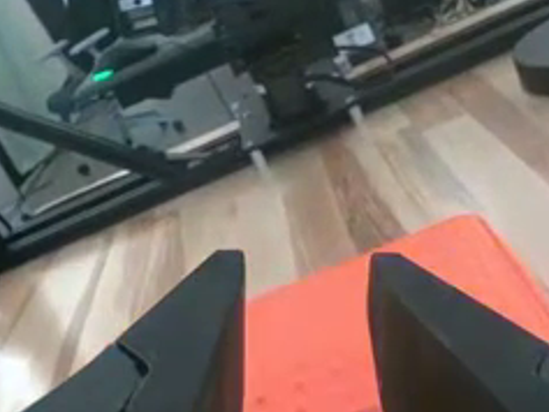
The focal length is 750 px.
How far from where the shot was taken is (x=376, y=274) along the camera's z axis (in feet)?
0.336

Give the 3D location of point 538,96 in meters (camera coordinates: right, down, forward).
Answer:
(0.214, -0.090, 0.619)

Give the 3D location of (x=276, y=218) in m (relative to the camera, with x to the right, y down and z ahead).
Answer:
(0.001, 0.010, 0.625)

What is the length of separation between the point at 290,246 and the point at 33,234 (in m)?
0.361

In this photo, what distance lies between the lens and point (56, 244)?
797 millimetres

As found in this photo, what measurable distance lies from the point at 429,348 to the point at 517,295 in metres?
0.245

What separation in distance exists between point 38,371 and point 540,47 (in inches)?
18.99

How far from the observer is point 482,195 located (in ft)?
1.683

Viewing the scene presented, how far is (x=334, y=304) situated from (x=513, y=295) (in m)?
0.080

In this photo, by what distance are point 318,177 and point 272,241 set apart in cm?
9.8

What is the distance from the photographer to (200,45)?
1.230 meters

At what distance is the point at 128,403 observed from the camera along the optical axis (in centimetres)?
6.4

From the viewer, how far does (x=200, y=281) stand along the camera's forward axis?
0.311 feet

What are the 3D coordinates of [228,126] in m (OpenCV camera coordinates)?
(-0.053, -0.090, 0.839)

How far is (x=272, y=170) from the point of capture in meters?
0.723

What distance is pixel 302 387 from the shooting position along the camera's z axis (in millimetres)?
309

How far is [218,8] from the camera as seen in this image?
0.586m
